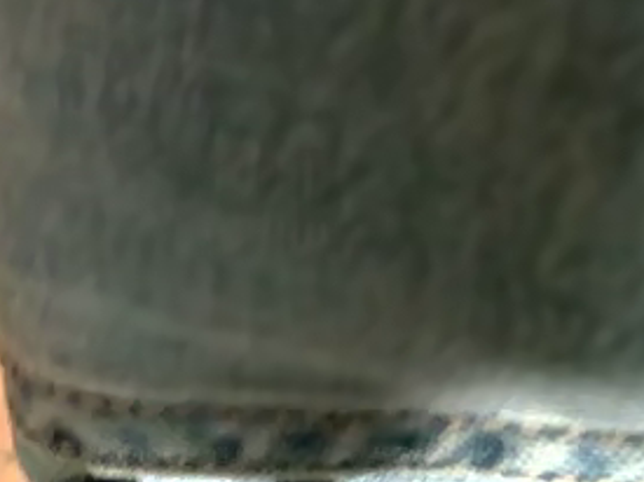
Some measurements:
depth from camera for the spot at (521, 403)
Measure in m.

0.120 metres.

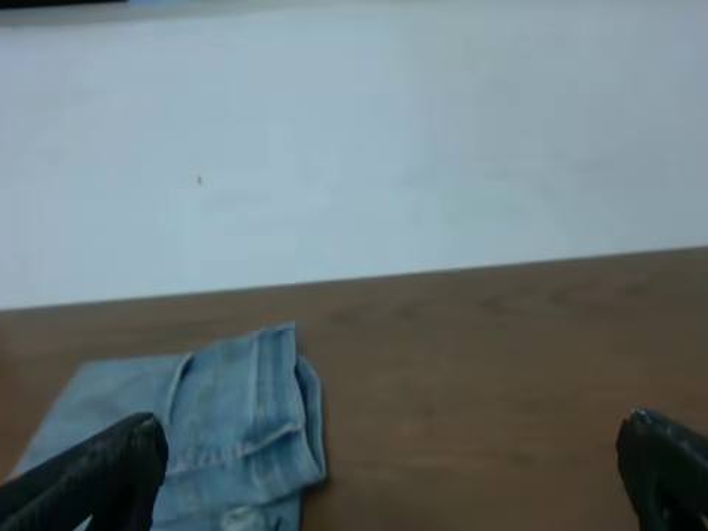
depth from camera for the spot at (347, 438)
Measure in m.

0.450 metres.

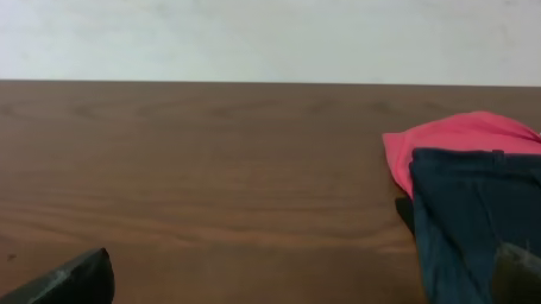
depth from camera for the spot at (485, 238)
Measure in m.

0.259 metres.

